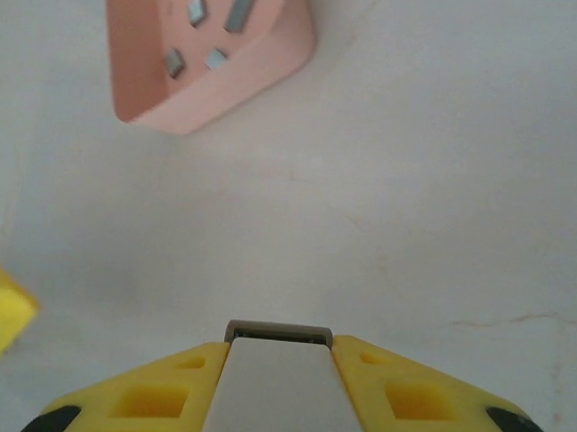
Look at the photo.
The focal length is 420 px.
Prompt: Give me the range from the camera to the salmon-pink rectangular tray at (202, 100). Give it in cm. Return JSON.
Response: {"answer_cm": 23.5}

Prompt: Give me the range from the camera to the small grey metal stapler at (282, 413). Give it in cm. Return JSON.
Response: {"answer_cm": 6.0}

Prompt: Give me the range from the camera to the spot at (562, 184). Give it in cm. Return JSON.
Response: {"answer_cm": 16.0}

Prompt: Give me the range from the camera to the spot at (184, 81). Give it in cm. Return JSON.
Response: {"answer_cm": 28.6}

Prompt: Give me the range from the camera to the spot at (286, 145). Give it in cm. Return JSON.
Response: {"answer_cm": 23.3}

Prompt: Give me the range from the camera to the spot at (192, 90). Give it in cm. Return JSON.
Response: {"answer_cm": 22.2}

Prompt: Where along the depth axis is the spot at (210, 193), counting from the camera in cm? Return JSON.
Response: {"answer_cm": 25.8}

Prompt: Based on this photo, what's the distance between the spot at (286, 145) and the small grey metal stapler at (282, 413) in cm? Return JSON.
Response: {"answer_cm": 18.6}

